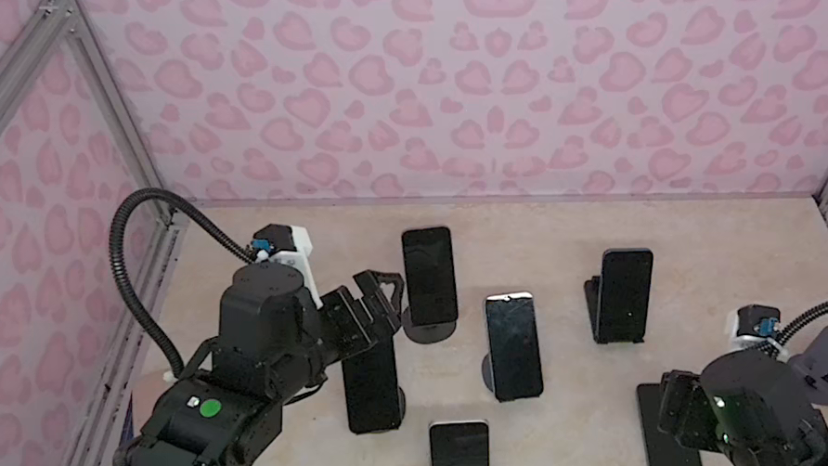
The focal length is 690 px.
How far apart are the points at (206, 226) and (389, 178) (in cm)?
62.2
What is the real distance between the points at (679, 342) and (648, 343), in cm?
6.1
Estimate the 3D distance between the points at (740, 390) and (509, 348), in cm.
44.3
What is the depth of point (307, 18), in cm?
99.9
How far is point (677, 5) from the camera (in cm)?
99.2
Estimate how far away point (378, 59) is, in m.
1.050
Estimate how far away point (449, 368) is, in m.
1.023
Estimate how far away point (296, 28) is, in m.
1.007
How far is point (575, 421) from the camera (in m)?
0.969
